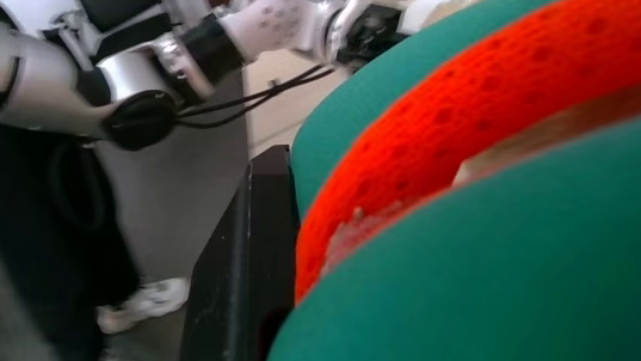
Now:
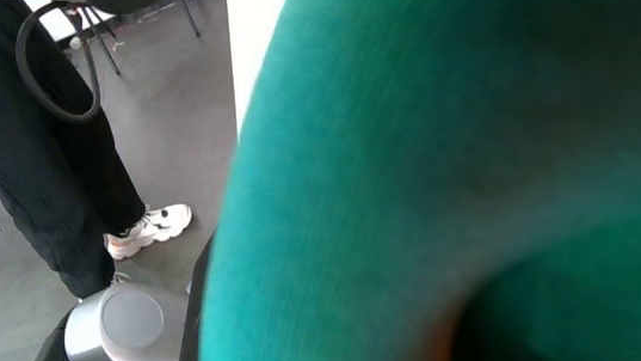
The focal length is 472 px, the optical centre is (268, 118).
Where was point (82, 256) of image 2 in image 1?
[74, 329]
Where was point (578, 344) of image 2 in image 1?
out of view
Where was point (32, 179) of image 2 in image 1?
[34, 250]
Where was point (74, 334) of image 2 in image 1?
out of view
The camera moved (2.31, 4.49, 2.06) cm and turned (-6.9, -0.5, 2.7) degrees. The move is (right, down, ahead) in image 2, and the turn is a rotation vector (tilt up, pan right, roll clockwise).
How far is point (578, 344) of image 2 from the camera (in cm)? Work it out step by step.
In image 1: out of view, so can't triangulate
Depth ≈ 5.6 cm
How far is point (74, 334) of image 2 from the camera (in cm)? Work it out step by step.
In image 1: out of view, so can't triangulate
Depth ≈ 34.0 cm
